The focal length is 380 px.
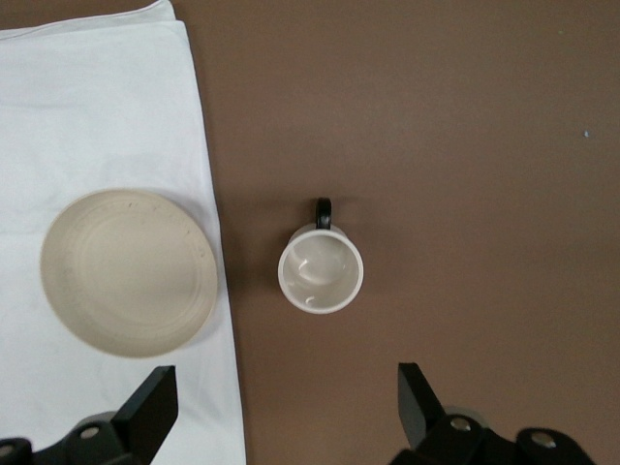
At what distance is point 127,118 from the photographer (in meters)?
0.468

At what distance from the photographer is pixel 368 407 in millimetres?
544

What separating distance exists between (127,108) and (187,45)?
10.9 cm

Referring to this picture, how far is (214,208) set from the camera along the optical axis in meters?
0.488

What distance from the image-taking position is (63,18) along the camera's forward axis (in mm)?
452

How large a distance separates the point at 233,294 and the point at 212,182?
6.07 inches

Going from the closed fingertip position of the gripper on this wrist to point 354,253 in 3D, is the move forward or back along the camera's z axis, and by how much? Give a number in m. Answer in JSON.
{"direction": "forward", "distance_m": 0.267}

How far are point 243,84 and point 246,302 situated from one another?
28.4 centimetres

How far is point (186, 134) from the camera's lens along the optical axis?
47.1 centimetres

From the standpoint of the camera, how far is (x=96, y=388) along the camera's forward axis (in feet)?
1.739

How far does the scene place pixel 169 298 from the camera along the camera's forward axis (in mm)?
505

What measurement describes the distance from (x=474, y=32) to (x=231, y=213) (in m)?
0.374

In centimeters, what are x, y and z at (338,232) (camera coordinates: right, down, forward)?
(3.1, -0.2, 44.1)

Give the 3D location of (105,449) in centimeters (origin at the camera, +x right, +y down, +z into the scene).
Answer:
(-5.4, 5.6, 9.6)

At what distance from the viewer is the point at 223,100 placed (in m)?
0.466

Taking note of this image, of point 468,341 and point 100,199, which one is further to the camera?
point 468,341

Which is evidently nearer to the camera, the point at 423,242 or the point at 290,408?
the point at 423,242

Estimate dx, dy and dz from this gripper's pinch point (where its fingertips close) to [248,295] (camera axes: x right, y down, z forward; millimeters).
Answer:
(-77, 25, 350)

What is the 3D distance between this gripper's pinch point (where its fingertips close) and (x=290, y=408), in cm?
42.8

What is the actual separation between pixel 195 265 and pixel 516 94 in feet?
1.522

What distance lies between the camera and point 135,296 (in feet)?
1.660

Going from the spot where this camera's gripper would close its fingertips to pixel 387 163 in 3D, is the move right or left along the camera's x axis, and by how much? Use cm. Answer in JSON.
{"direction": "right", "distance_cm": 10.7}

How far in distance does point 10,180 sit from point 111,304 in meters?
0.206

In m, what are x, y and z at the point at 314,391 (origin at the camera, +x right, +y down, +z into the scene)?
(0.003, 0.228, 0.540)
